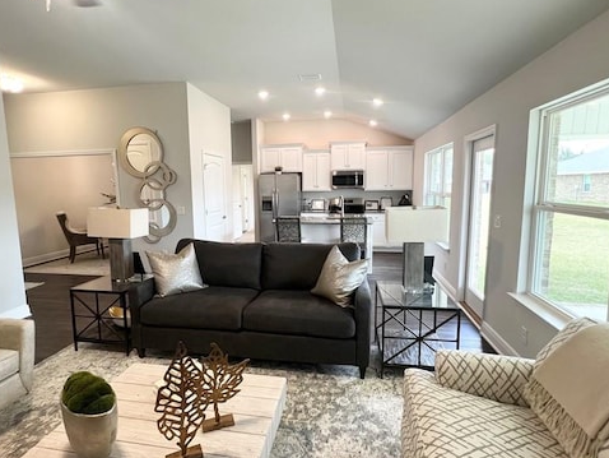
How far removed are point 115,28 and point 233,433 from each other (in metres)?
3.49

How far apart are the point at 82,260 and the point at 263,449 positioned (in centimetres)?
658

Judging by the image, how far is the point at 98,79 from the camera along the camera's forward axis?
4.42m

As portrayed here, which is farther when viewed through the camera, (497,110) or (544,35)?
(497,110)

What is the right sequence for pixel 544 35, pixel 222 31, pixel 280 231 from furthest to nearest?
pixel 280 231, pixel 222 31, pixel 544 35

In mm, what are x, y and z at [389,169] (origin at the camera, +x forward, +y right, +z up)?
(7516, 1807, 1294)

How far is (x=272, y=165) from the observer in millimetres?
7706

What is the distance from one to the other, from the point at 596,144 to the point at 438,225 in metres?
1.01

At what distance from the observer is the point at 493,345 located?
3.14m

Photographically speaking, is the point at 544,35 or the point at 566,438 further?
the point at 544,35

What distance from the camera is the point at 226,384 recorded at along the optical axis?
139cm

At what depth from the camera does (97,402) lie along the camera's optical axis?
3.91ft

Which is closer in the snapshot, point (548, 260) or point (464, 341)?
point (548, 260)

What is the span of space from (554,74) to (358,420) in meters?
2.51

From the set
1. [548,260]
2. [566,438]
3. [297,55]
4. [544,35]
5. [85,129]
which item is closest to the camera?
[566,438]

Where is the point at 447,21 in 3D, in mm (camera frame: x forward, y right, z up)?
(2424, 987, 1440)

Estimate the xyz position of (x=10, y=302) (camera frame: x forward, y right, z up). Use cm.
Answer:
(364, -319, -80)

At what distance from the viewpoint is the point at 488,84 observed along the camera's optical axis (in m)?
3.29

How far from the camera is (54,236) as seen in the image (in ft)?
21.9

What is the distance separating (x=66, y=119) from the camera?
4.91 meters

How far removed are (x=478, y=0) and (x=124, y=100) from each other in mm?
4499

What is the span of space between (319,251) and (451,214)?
2499 millimetres

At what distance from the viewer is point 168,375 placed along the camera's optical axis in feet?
4.23
